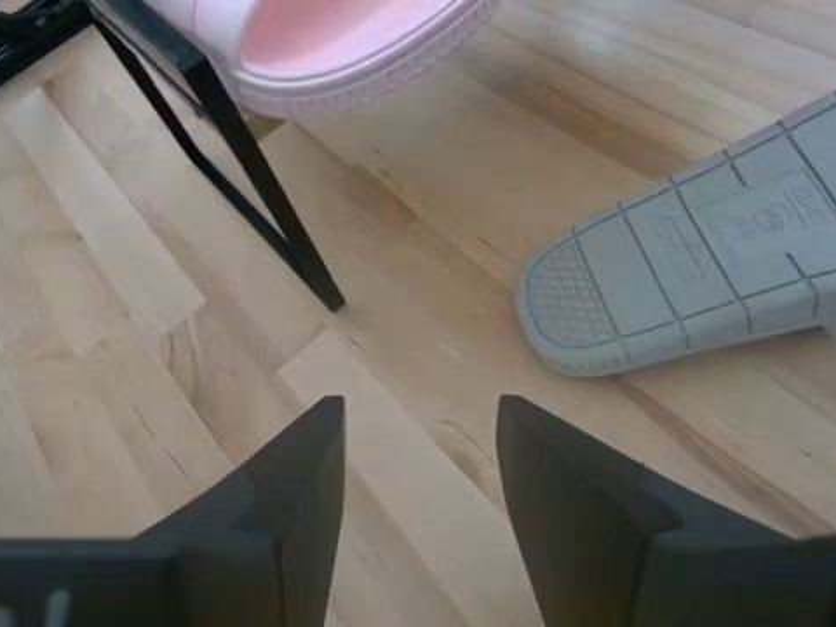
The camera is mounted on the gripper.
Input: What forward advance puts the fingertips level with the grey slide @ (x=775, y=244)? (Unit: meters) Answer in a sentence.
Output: The grey slide lies ahead of the gripper tips, along the gripper axis, by 0.144 m.
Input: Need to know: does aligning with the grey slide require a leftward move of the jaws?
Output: no
